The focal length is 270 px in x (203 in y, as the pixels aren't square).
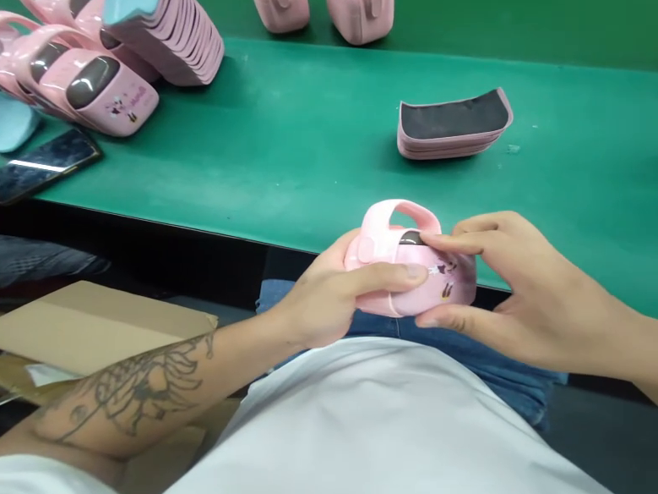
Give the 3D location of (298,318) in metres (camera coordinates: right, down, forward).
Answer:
(-0.020, 0.062, 0.174)

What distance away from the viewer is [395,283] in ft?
0.52

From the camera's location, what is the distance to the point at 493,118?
0.897ft

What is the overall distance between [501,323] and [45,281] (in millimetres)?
1022

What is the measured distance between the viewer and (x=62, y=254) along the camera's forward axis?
2.297 feet

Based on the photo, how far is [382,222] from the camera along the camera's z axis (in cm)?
19.5

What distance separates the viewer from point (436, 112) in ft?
0.94

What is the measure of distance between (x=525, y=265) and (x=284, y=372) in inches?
13.18

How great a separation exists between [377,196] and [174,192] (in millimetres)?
271

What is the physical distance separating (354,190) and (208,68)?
0.994ft

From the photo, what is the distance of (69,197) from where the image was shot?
381 mm

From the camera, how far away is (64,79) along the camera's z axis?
30.4 cm

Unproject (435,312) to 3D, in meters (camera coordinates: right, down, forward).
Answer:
(0.070, 0.057, 0.171)

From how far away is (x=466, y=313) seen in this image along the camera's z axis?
0.17 m

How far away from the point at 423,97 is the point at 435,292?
0.34 metres

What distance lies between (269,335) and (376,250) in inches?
4.18

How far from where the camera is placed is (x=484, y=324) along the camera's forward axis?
0.16 m

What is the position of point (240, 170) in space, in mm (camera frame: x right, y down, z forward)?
(-118, -135, 358)
